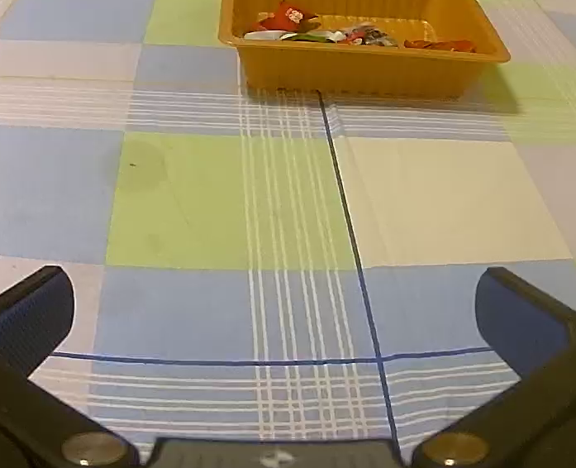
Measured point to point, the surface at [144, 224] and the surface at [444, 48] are 33.6 cm apart.
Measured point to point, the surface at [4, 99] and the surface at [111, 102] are 10.3 cm apart.
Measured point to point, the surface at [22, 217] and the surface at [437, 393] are 31.3 cm apart.
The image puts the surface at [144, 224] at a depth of 44.1 cm.
